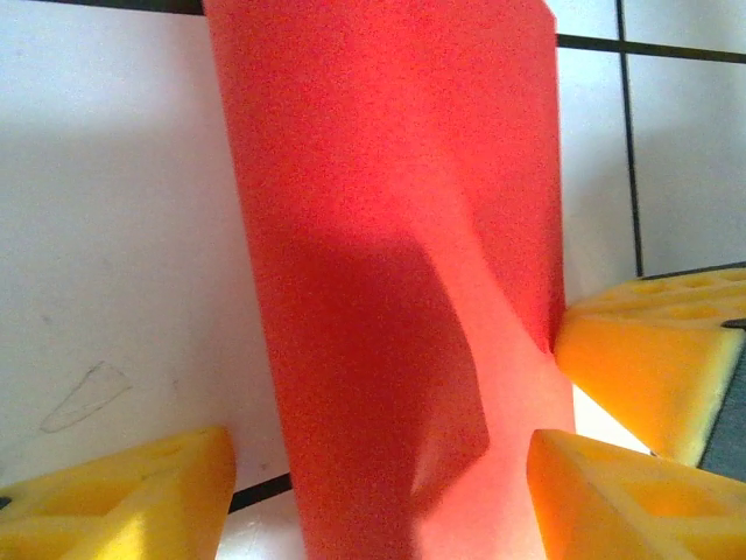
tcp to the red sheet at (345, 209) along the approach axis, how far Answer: Roughly 0.020 meters ahead of the tips.
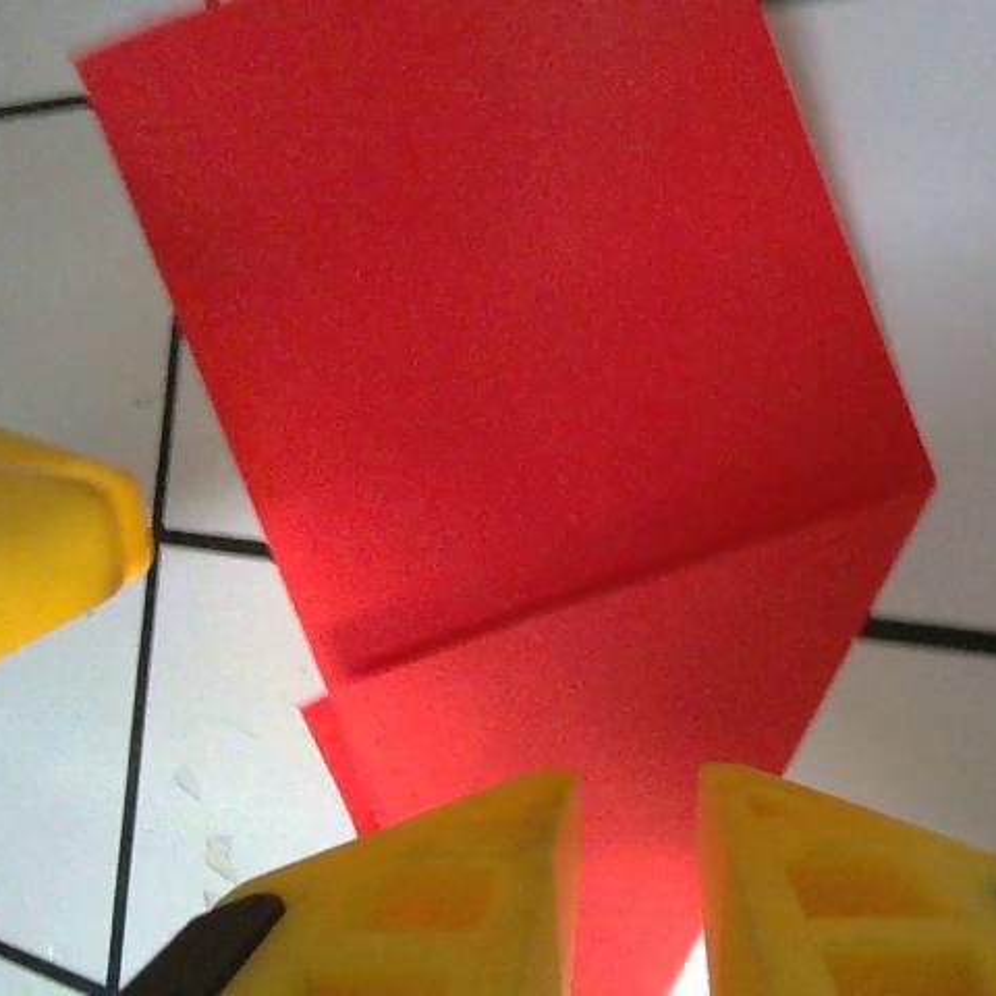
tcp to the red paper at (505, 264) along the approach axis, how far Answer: Roughly 0.072 meters ahead of the tips.
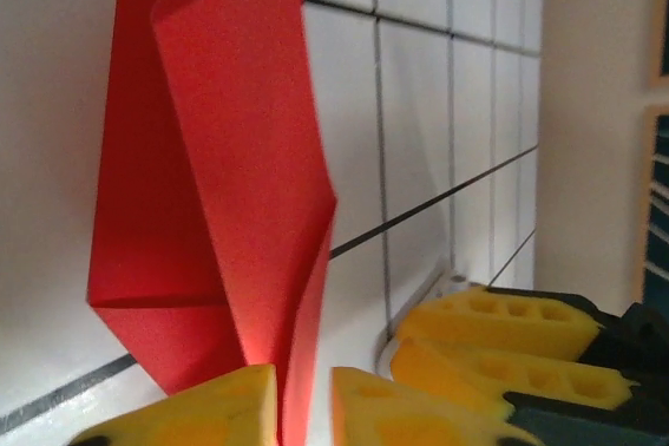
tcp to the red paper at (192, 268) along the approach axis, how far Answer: Roughly 0.034 meters ahead of the tips.
